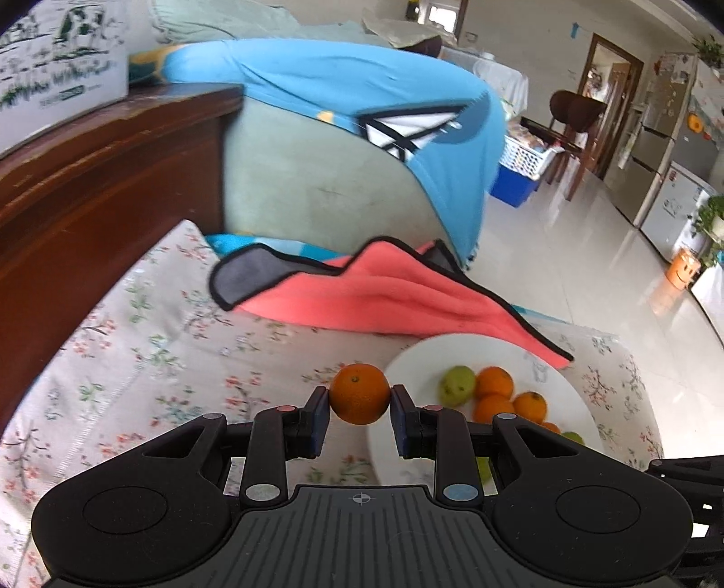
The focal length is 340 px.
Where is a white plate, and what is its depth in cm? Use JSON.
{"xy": [421, 366], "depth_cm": 26.5}
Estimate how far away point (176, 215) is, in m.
0.301
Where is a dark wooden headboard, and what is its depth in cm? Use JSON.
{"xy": [89, 195], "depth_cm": 17.8}
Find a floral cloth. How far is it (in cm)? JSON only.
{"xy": [157, 356], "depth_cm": 23.8}
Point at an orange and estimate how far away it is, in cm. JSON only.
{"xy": [360, 388], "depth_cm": 13.3}
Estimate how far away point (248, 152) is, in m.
0.348
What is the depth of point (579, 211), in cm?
191.6
